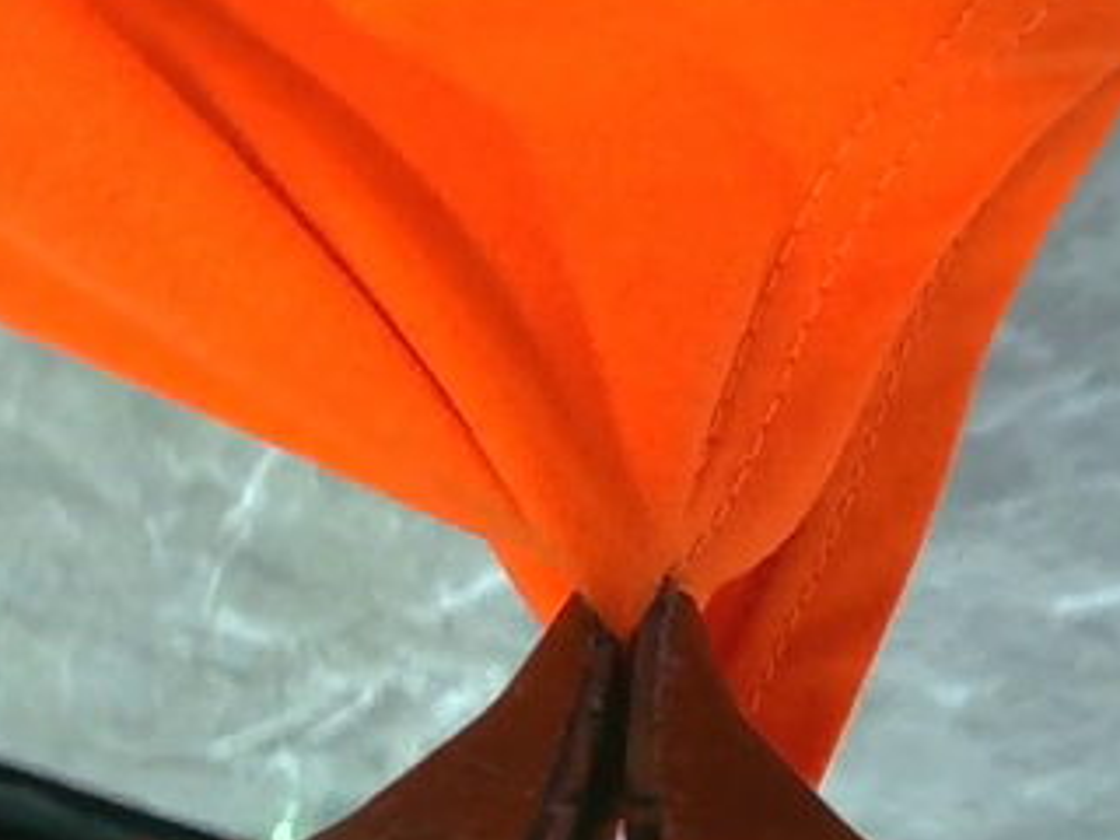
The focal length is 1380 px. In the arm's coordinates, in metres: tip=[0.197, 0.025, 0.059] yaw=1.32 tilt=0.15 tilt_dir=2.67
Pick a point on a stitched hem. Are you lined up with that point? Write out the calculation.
Stitched hem: at (936, 141)
Spot straight below the gripper: (633, 541)
Offset right in the image ≈ 0.036 m
Offset up in the image ≈ 0.034 m
Image right, in the arm's axes = (cos(yaw), sin(yaw)) = (cos(1.32), sin(1.32)) = (0.248, 0.969)
Image up, in the arm's axes = (-sin(yaw), cos(yaw)) = (-0.969, 0.248)
Move = offset right × image right + offset up × image up = 0.036 × (0.248, 0.969) + 0.034 × (-0.969, 0.248) = (-0.024, 0.043) m
Target = tip + move = (0.197, 0.025) + (-0.024, 0.043) = (0.173, 0.068) m
Distance to move = √((-0.024)² + 0.043²) = 0.049 m
Lined up (within 0.02 m)? 0.049 ≥ 0.02, so no
